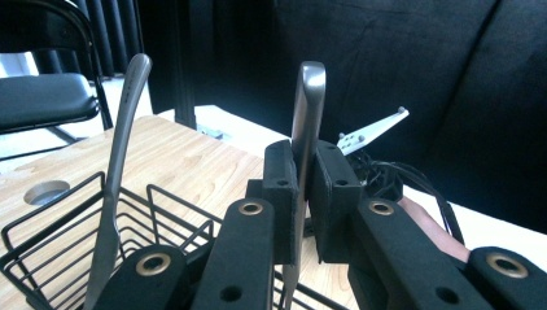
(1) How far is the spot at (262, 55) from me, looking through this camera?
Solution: 1.276 metres.
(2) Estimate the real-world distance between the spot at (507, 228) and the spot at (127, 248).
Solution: 1.318 metres.
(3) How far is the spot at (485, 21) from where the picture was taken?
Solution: 0.832 metres.
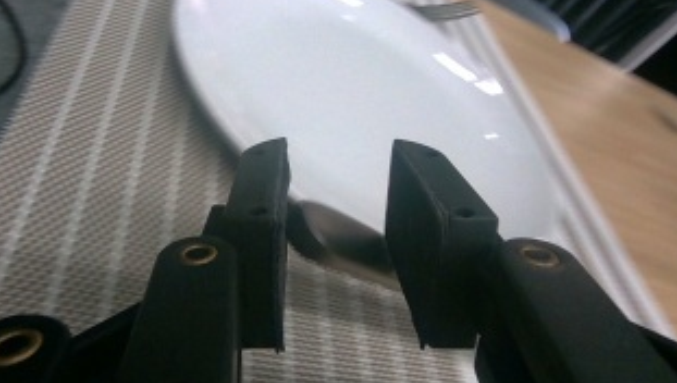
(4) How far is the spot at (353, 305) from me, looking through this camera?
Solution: 0.160 metres.
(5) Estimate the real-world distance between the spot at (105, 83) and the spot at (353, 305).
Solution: 0.116 metres.
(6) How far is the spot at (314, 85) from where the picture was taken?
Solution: 0.224 metres.
